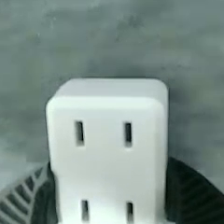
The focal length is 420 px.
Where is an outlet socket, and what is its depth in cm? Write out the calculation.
Pixel: (106, 123)
Edge pixels: (53, 172), (164, 172)
Span in pixels = 164 - 53 = 111 px
Physical span ≈ 2.9 cm
Depth = focal length · physical span / span in pixels = 420 · 2.9 / 111 = 11.0 cm
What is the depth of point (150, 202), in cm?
11.0
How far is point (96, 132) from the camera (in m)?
0.105
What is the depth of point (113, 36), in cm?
11.7
